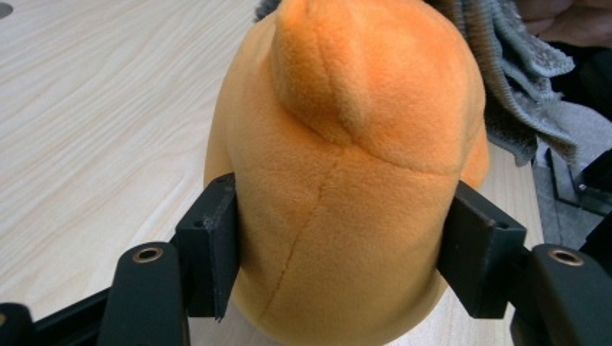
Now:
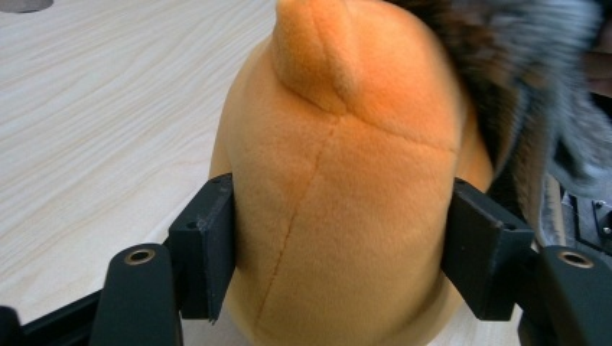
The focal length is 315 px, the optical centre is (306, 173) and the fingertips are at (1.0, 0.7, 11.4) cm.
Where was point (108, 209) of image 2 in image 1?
[99, 206]
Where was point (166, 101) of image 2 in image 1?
[143, 98]
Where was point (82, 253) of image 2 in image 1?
[79, 249]
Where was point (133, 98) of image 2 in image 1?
[109, 98]
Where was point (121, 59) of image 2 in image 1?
[93, 61]
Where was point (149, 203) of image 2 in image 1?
[139, 197]
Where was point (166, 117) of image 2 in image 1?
[145, 113]
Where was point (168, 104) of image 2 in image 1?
[145, 101]
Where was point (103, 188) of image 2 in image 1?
[91, 186]
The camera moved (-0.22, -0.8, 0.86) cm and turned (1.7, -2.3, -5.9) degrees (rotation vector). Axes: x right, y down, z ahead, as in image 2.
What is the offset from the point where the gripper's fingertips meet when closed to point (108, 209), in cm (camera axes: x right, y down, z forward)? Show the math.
Same point in image 1: (99, 206)
Lens distortion: small
Without the rotation = (99, 206) rotated by (-1.7, 2.3, 5.9) degrees = (113, 194)
Disparity in y = 194 - 209 = -15 px
Pixels from centre = 194 - 173 = 21 px
Depth = (focal length * move down - pixels from centre * move ahead) / disparity = (315 * (-0.8) - 21 * 0.86) / (-15) = (-252 - 18.06) / (-15) = -270.06 / (-15) = 18.0 cm
Right of the camera = (x - centre x) * depth / focal length = (108 - 306) * 18.0 / 315 = -11.3 cm
Down from the camera = (y - centre y) * depth / focal length = (209 - 173) * 18.0 / 315 = 2.1 cm
Offset = (right, down, depth) - fingertips = (-11.3, 2.1, 18.0) - (1.0, 0.7, 11.4) = (-12.3, 1.4, 6.6) cm
Between the fingers? no
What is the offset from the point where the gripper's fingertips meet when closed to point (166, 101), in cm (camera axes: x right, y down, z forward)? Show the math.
Same point in image 1: (143, 98)
Lens distortion: small
Without the rotation = (143, 98) rotated by (-1.7, 2.3, 5.9) degrees = (168, 94)
Disparity in y = 94 - 101 = -7 px, too small to triangulate
Estimated depth ~ 24.4 cm
Right of the camera = (x - centre x) * depth / focal length = (166 - 306) * 24.4 / 315 = -10.8 cm
Down from the camera = (y - centre y) * depth / focal length = (101 - 173) * 24.4 / 315 = -5.6 cm
Offset = (right, down, depth) - fingertips = (-10.8, -5.6, 24.4) - (1.0, 0.7, 11.4) = (-11.8, -6.3, 13.0) cm
Between the fingers? no
